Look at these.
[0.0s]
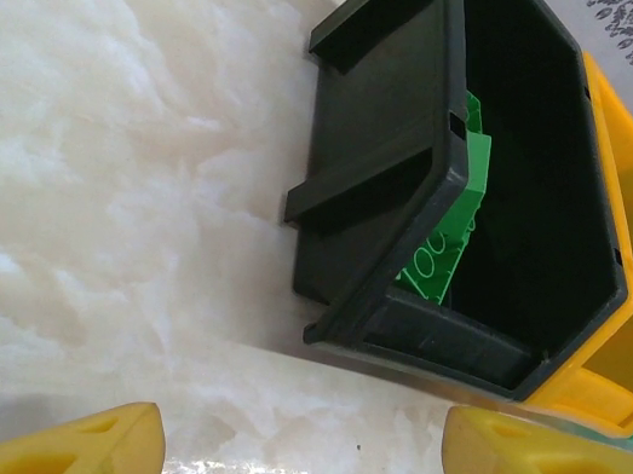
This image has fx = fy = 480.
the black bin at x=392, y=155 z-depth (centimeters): 14.7
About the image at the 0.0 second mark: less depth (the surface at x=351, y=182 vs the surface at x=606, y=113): surface at x=351, y=182
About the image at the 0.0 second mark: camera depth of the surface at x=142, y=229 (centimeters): 14.9
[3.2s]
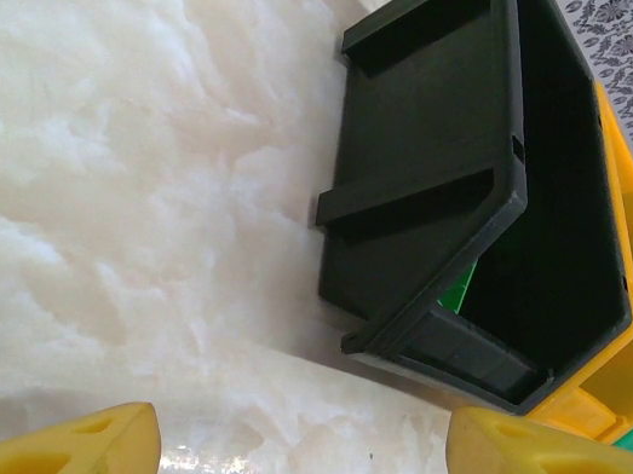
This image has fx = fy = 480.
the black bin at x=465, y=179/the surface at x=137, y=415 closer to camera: surface at x=137, y=415
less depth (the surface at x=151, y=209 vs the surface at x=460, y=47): surface at x=151, y=209
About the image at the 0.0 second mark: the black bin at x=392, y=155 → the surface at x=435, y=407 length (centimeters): 13.0
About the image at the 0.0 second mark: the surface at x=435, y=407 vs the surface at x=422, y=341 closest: surface at x=422, y=341
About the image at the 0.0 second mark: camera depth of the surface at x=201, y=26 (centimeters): 19.0
